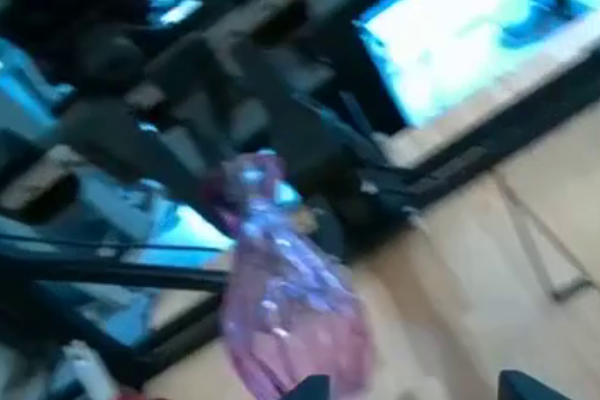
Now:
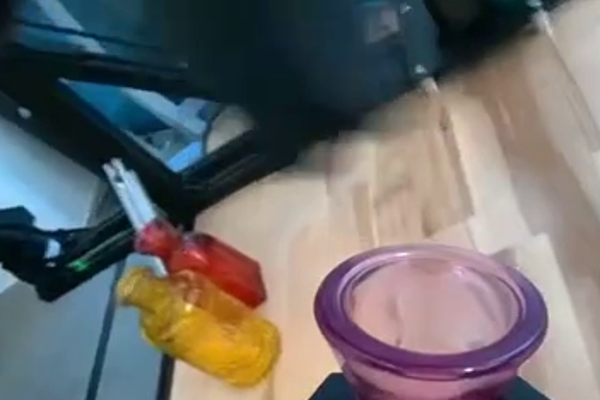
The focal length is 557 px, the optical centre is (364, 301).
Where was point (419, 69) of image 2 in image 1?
[333, 257]
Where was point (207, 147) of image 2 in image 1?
[148, 323]
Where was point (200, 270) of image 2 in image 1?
out of view
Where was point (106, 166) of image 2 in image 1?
[66, 347]
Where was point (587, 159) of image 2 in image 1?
[458, 318]
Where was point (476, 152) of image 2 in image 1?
[379, 317]
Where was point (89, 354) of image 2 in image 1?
out of view
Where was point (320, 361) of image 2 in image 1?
out of view
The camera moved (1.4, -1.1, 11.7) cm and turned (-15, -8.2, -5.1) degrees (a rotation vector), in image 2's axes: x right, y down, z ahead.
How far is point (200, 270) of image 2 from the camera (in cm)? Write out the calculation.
Same point in image 1: out of view, so can't triangulate
Depth by eye ≈ 45.9 cm
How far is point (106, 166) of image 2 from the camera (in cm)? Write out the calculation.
Same point in image 1: (66, 347)
Lens distortion: small
Corrected for the turn = (66, 347) rotated by (15, 8.2, 5.1) degrees = (161, 179)
Disparity in x = 161 − 106 = 55 px
Pixels from centre = 161 − 364 = -203 px
Depth = (focal length × move right − pixels from centre × move ahead) / disparity = (557 × 1.4 − (-203) × 11.7) / 55 = (779.8 − (-2375.1)) / 55 = 3154.9 / 55 = 57.4 cm
